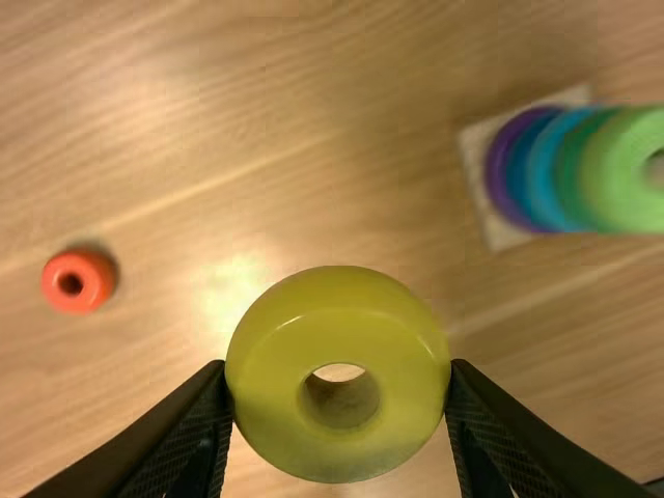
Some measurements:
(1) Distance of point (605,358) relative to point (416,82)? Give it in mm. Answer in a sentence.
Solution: Point (416,82) and point (605,358) are 249 mm apart.
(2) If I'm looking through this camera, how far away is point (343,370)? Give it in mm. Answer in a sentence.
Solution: The z-distance from the camera to point (343,370) is 298 mm.
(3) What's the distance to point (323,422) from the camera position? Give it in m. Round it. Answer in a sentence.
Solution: The depth of point (323,422) is 0.09 m.
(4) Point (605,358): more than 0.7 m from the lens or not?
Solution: No.
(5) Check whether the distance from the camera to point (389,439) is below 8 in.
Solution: Yes.
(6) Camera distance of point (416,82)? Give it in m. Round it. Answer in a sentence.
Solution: Point (416,82) has a depth from the camera of 0.26 m.
